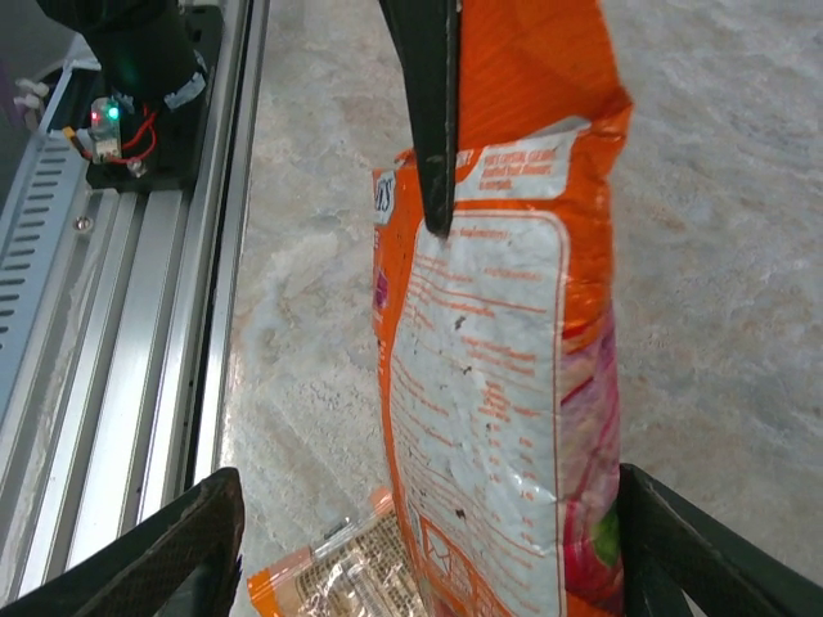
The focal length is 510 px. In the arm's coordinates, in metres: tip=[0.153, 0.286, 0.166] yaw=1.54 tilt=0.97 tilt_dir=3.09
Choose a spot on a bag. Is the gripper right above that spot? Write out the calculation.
Bag: at (495, 321)
Going straight down, the gripper lands at: (427, 493)
Offset right in the picture ≈ 0.009 m
Offset up in the picture ≈ 0.018 m
Picture right, in the arm's axes = (cos(yaw), sin(yaw)) = (cos(1.54), sin(1.54)) = (0.031, 1.000)
Picture up, in the arm's axes = (-sin(yaw), cos(yaw)) = (-1.000, 0.031)
Move = offset right * picture right + offset up * picture up = 0.009 * (0.031, 1.000) + 0.018 * (-1.000, 0.031) = (-0.018, 0.010) m
Target = tip + move = (0.153, 0.286) + (-0.018, 0.010) = (0.135, 0.296) m
Distance to move = sqrt((-0.018)^2 + 0.010^2) = 0.021 m
Lined up (within 0.02 m)? 0.021 >= 0.02, so no
